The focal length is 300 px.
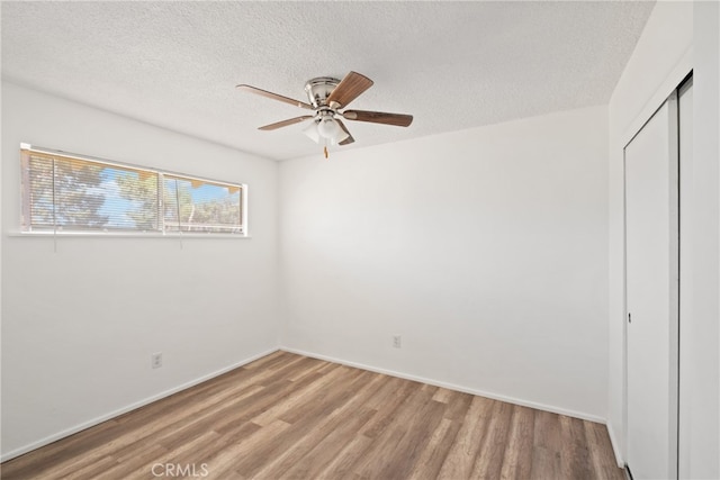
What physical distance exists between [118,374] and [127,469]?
2.88ft

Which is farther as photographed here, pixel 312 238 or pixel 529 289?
pixel 312 238

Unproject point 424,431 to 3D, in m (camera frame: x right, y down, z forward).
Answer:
(0.48, 1.43, 2.28)

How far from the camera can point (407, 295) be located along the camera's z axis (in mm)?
3168

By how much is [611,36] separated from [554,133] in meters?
1.02

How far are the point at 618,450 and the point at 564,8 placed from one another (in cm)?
257

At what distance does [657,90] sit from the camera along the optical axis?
4.37ft

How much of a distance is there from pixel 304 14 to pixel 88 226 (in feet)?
7.45

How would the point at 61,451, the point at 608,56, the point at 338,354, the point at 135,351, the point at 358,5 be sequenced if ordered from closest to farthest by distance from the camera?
the point at 358,5 → the point at 608,56 → the point at 61,451 → the point at 135,351 → the point at 338,354

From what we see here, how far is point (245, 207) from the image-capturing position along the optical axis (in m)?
3.63

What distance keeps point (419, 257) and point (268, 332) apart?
2.17 m

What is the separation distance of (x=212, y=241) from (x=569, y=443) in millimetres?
3513

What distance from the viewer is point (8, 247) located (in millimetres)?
1965

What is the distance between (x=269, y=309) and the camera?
3908mm

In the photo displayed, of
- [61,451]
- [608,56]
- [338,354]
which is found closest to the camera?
[608,56]

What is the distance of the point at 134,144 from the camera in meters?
2.60

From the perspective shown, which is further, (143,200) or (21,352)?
(143,200)

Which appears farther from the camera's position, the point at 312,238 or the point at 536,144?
the point at 312,238

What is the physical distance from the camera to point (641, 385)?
5.26ft

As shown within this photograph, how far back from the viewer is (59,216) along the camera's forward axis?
7.23 feet

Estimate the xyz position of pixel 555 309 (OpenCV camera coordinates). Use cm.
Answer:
(161, 58, 252)

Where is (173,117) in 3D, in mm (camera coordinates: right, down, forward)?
(-1568, -1033, 2568)

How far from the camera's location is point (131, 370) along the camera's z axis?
8.43ft
